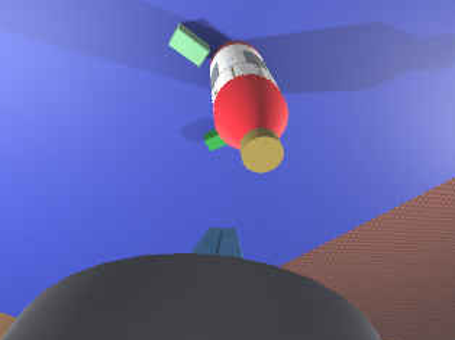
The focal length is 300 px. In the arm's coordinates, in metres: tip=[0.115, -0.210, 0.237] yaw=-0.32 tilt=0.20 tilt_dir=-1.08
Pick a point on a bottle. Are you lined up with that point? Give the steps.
Bottle: pixel (248, 106)
Going straight down, the gripper lands at: (208, 53)
Gap right in the picture ≈ 0.027 m
Gap up in the picture ≈ -0.006 m
Picture right, in the arm's axes = (cos(yaw), sin(yaw)) = (cos(-0.32), sin(-0.32)) = (0.949, -0.315)
Picture up, in the arm's axes = (-sin(yaw), cos(yaw)) = (0.315, 0.949)
Move = gap right × picture right + gap up × picture up = 0.027 × (0.949, -0.315) + (-0.006) × (0.315, 0.949) = (0.024, -0.014) m
New position = tip + move = (0.115, -0.210) + (0.024, -0.014) = (0.139, -0.224) m
Distance to move = √(0.024² + (-0.014)²) = 0.028 m
Lined up (within 0.02 m)? 0.028 ≥ 0.02, so no
